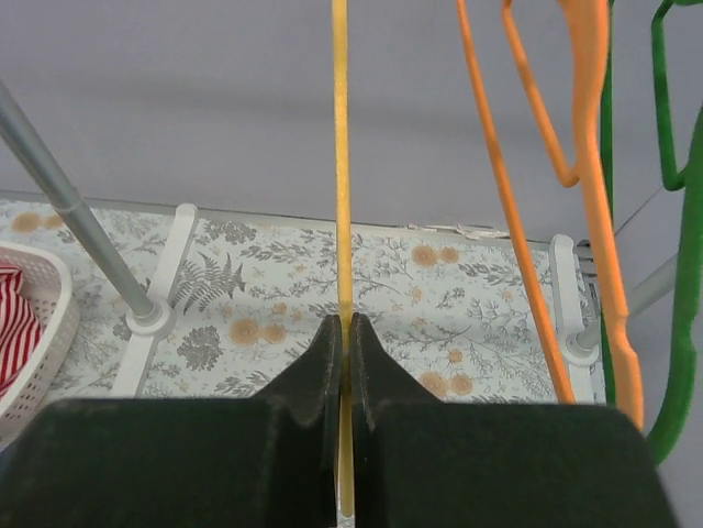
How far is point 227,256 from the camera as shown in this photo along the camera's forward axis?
647 millimetres

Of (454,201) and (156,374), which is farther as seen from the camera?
(454,201)

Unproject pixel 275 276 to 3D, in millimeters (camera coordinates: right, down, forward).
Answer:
(-113, 12, 636)

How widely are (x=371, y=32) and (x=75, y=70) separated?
13.88 inches

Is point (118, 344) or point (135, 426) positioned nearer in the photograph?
point (135, 426)

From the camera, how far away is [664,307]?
22.60 inches

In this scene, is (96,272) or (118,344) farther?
(96,272)

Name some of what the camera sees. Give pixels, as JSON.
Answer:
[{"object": "orange hanger", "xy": [593, 198]}, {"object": "yellow hanger", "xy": [341, 165]}, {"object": "green hanger", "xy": [687, 275]}]

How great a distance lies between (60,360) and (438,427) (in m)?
0.63

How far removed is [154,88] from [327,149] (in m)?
0.22

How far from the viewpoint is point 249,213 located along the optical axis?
2.292ft

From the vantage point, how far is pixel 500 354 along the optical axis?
1.971 ft

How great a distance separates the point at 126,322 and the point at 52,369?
9.6 centimetres

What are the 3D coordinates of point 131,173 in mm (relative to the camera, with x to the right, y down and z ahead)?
(-332, -144, 645)

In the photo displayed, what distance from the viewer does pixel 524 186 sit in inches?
24.54

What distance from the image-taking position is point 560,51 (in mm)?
449

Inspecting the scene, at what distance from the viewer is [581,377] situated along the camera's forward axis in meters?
0.57

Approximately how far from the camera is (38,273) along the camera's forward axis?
0.56 m
